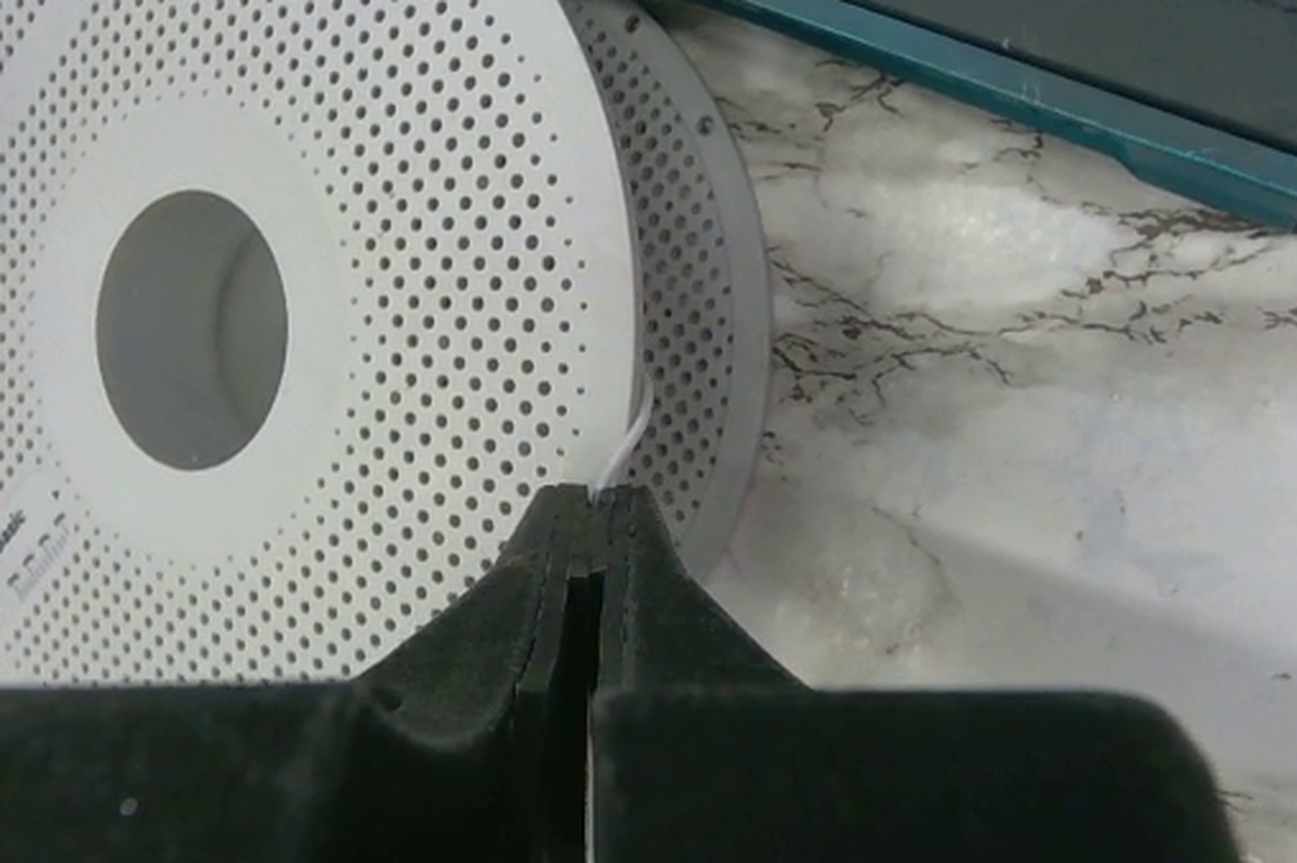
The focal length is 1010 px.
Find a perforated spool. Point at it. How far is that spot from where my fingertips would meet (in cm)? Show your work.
Where the fingertips would meet: pixel (601, 511), depth ≈ 14.9 cm
Perforated spool: pixel (705, 297), depth ≈ 20.6 cm
Ahead = object depth - fingertip depth = 20.6 - 14.9 = 5.7 cm
Right of the fingertips ≈ 1.9 cm
Down from the fingertips ≈ -3.6 cm
Distance = sqrt(ahead^2 + right^2 + down^2) = sqrt(5.7^2 + 1.9^2 + (-3.6)^2) = 7.0 cm
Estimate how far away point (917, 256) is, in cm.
19.2
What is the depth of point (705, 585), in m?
0.216
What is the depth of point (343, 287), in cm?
17.5
